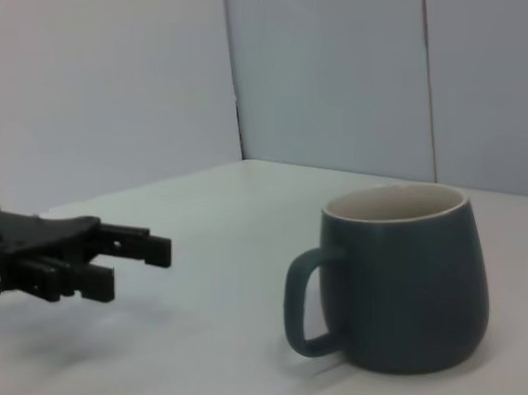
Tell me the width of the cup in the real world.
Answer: approx. 4 inches
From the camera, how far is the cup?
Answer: approx. 12 inches
